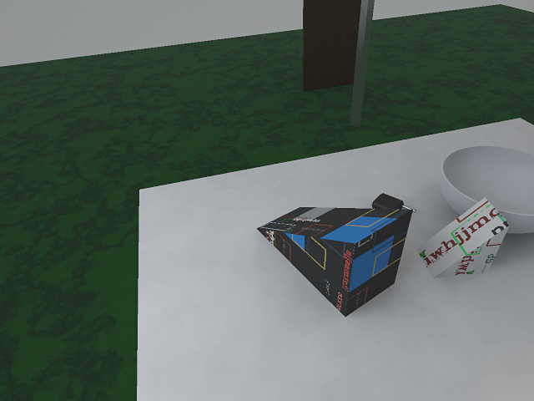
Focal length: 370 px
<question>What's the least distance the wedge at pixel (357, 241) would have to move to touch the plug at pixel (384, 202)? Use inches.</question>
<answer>2.9 inches</answer>
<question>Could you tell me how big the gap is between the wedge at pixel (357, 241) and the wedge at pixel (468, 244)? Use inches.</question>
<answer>1.7 inches</answer>
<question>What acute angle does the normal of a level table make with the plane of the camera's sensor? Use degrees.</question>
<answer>38 degrees</answer>
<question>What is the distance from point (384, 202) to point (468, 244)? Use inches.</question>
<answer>4.9 inches</answer>
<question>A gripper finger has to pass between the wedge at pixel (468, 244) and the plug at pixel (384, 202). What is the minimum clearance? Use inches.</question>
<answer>1.8 inches</answer>
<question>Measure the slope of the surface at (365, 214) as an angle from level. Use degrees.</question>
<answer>32 degrees</answer>
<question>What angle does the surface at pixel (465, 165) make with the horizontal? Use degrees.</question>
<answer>63 degrees</answer>
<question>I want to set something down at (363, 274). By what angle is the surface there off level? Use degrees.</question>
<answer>90 degrees</answer>
